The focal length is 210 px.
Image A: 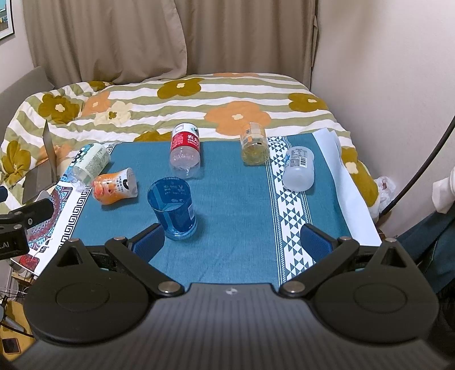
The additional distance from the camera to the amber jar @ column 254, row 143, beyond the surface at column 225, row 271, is twelve centimetres.
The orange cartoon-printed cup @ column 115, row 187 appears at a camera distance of thirty-five centimetres.
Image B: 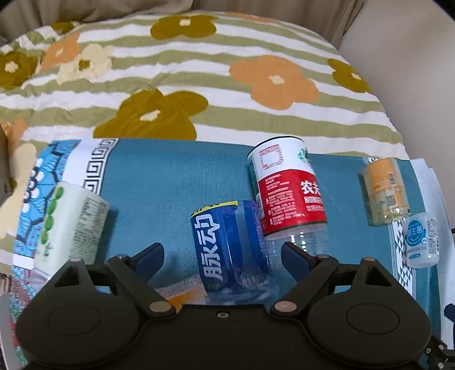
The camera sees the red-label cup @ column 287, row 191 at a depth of seventeen centimetres.
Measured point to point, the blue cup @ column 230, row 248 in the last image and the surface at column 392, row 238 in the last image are twenty-six centimetres apart.
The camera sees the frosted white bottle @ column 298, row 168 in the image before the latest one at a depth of thirty-six centimetres.
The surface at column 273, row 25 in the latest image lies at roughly seventy centimetres from the camera.
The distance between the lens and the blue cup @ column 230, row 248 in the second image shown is fifteen centimetres.
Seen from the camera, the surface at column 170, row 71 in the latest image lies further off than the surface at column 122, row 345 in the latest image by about forty-nine centimetres.
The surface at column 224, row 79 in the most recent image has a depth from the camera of fifty-four centimetres.
